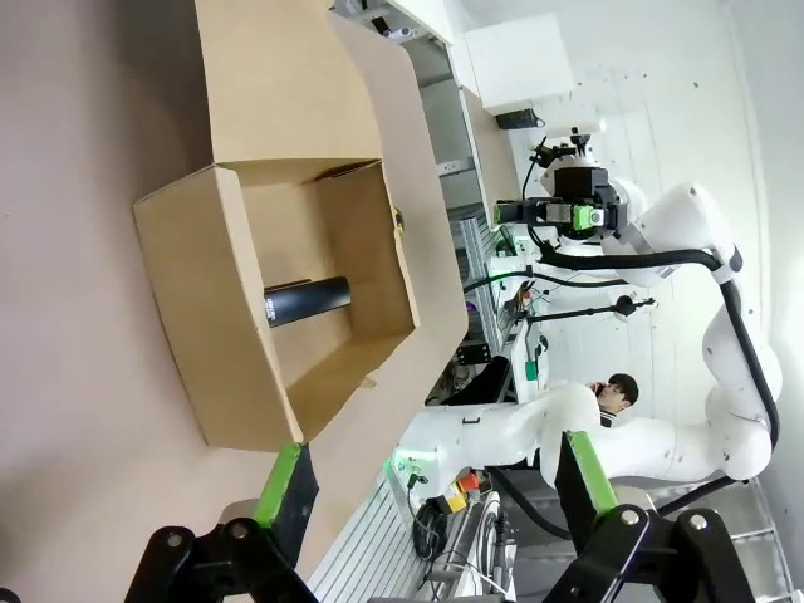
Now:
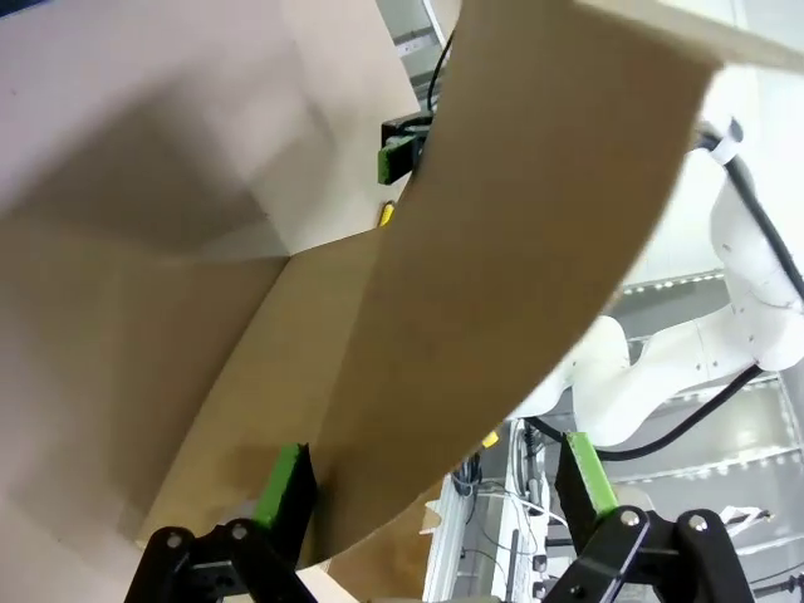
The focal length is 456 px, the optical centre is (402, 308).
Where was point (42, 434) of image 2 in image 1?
[128, 129]
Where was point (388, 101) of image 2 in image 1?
[412, 151]
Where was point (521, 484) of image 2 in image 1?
[485, 567]
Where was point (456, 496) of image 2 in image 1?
[413, 556]
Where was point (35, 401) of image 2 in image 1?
[135, 113]
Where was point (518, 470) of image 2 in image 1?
[483, 553]
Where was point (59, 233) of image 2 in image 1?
[188, 62]
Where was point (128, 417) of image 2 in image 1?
[177, 167]
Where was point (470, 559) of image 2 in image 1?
out of view
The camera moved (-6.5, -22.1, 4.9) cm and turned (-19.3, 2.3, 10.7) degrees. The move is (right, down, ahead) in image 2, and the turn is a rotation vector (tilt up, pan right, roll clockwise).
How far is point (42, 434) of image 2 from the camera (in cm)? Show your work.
In image 1: (128, 129)
Lens distortion: too large to triangulate
Depth by eye ≈ 15.4 cm
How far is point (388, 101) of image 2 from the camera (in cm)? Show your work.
In image 1: (412, 151)
Lens distortion: too large to triangulate
Depth by eye ≈ 58.2 cm
